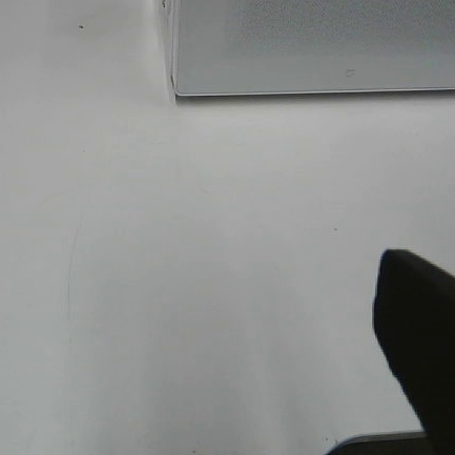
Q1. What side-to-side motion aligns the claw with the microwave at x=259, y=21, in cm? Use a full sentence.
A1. I need to move sideways to line up with the microwave at x=259, y=21, and the move is 8.1 cm right.

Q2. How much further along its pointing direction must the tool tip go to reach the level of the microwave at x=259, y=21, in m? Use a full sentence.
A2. For the fingertips to be even with the microwave at x=259, y=21, the arm must advance 0.391 m.

